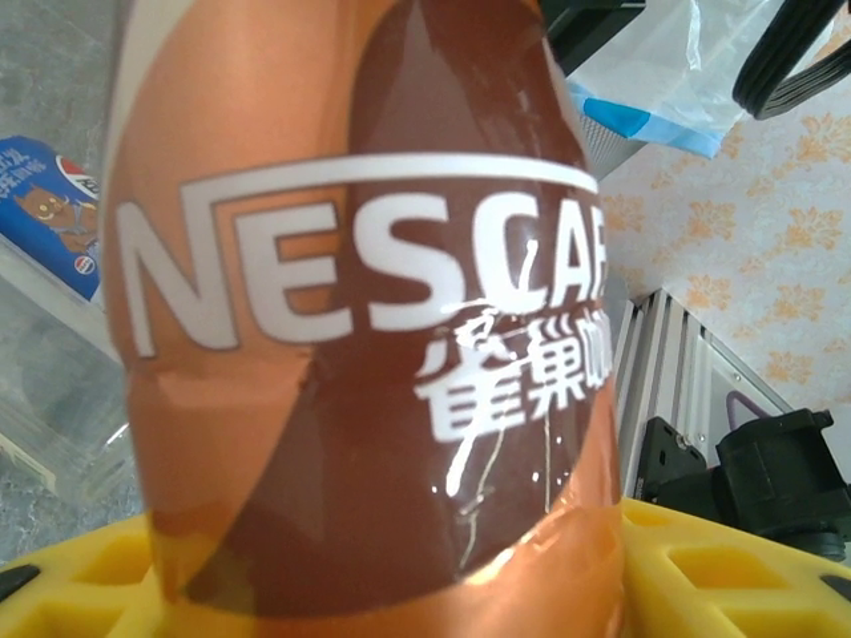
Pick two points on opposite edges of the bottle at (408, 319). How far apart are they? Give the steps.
True span ≈ 6.2 cm
Endpoints: (111, 319), (607, 319)
Span in pixels = 607 - 111 = 496 px
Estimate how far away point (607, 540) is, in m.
0.07
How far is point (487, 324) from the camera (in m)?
0.06
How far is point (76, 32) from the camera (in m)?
0.37
